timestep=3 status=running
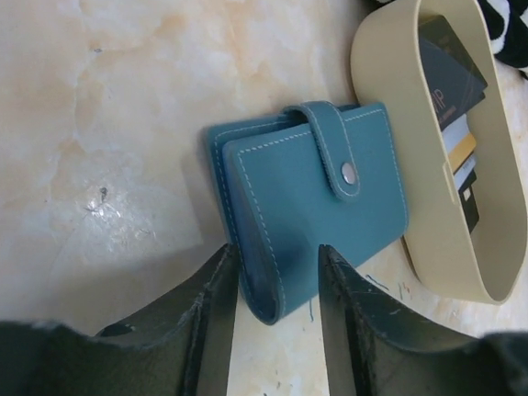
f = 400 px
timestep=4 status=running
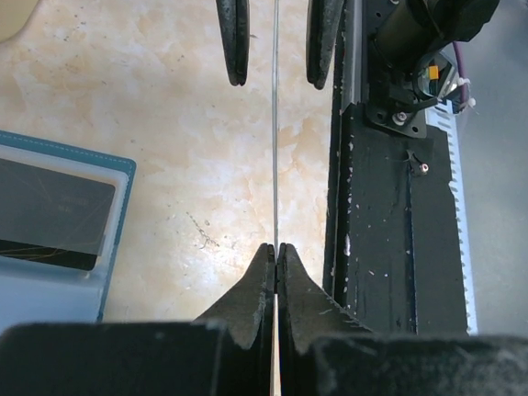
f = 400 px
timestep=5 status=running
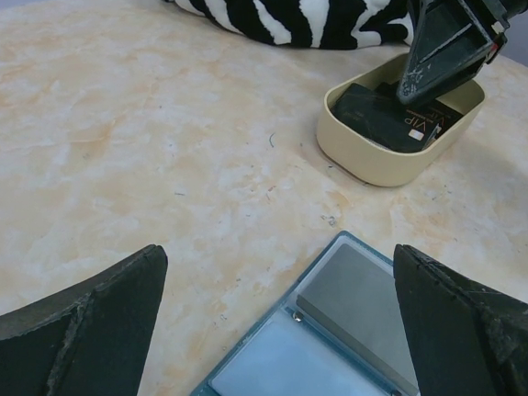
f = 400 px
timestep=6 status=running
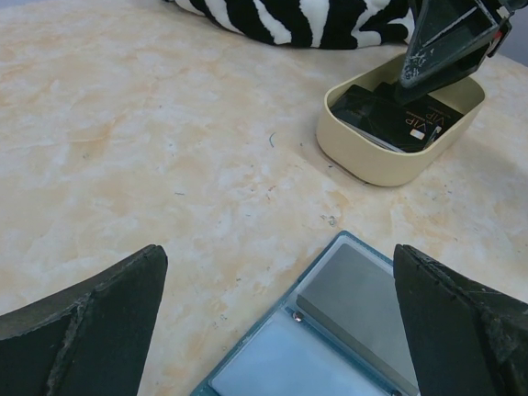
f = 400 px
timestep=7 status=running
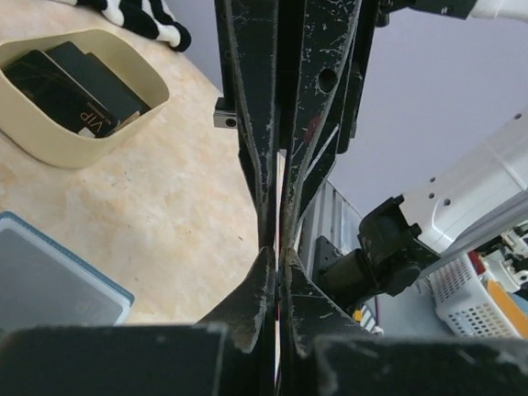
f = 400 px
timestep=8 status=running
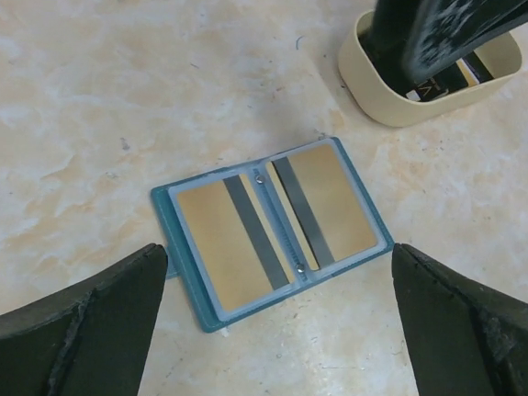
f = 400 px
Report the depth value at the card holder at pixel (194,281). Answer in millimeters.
254
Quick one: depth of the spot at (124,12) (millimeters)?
326
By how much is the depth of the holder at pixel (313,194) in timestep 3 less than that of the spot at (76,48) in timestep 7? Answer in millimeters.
211
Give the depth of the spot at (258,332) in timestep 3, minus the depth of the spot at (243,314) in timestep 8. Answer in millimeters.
-86
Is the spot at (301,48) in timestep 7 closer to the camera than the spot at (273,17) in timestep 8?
yes
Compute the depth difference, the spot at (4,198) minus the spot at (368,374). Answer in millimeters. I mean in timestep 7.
242
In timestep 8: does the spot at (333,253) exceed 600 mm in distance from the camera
no
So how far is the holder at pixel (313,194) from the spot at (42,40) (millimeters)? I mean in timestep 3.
105
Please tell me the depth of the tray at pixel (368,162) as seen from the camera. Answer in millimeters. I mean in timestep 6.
318
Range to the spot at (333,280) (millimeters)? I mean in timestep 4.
301
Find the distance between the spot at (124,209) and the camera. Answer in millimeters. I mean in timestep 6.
287
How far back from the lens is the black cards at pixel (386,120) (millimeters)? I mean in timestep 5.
339
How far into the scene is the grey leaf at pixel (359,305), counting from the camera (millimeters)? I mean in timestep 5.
242
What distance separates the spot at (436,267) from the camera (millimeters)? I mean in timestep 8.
113
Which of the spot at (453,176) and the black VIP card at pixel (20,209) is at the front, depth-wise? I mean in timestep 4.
black VIP card at pixel (20,209)
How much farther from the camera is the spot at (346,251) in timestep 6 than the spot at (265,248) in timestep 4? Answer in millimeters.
123
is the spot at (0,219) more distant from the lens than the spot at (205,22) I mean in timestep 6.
no
